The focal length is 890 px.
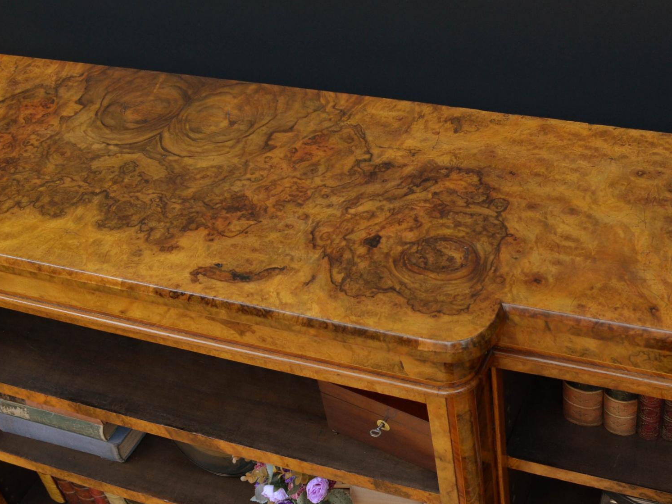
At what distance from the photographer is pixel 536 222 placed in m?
1.26

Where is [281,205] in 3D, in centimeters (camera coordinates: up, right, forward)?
(7, -8, 139)

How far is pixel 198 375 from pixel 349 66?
681 mm

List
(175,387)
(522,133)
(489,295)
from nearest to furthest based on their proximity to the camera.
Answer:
(489,295)
(522,133)
(175,387)

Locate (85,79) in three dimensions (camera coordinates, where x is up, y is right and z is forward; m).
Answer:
(0.34, -0.48, 1.77)

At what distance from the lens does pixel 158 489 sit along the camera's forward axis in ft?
6.22

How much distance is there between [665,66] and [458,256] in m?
0.59

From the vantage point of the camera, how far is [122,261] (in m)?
1.34

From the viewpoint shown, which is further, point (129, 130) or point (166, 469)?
point (166, 469)

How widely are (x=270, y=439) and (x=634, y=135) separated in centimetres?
81

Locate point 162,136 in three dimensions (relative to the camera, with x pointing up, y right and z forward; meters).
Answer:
(0.20, -0.30, 1.58)

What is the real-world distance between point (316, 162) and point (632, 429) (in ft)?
2.20

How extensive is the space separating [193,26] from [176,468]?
945 millimetres

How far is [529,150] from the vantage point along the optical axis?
1391 millimetres

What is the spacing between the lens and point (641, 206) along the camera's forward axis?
4.12 ft

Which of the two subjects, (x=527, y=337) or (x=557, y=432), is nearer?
(x=527, y=337)

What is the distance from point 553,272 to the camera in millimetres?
1191

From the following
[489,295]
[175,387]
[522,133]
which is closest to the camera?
[489,295]

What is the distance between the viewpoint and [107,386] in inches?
68.4

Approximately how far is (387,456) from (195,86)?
76 centimetres

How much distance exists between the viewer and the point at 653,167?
4.32 feet

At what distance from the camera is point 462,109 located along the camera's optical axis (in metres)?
1.50
